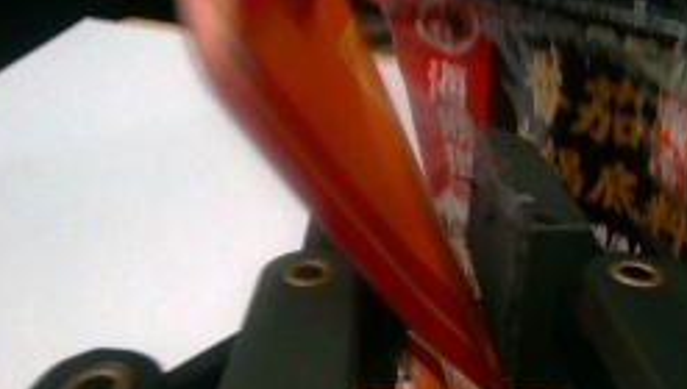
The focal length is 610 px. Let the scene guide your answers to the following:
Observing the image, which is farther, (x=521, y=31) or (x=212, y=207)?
(x=212, y=207)

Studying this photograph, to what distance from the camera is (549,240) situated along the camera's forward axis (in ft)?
0.245

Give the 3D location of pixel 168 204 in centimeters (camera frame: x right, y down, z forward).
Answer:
(-12.8, 0.6, 45.3)

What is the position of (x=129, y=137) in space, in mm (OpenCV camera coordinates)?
(-185, -50, 534)

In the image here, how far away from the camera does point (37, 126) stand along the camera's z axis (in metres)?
0.585

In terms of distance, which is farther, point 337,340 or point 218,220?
point 218,220

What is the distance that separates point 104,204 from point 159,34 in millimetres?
283

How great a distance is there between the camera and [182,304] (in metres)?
0.378

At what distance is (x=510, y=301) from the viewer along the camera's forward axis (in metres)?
0.079

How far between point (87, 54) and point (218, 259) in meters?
0.408

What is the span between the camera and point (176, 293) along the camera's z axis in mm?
385

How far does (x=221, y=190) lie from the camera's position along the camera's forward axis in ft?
1.475

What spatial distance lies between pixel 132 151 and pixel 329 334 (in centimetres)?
48.9

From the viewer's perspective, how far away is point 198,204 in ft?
1.461

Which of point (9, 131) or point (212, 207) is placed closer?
point (212, 207)

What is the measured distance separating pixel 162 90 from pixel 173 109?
1.84 inches

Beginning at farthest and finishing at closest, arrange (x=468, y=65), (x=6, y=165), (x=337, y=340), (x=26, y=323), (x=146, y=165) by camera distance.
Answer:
1. (x=6, y=165)
2. (x=146, y=165)
3. (x=26, y=323)
4. (x=468, y=65)
5. (x=337, y=340)

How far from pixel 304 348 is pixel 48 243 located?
44.3cm

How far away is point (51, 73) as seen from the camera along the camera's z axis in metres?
0.669

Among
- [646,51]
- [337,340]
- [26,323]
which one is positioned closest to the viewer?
[337,340]

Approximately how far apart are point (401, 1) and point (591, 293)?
16.3 centimetres

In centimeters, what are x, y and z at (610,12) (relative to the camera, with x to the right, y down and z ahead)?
(6.3, -4.3, 13.7)

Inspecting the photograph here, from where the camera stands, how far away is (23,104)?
2.057 ft
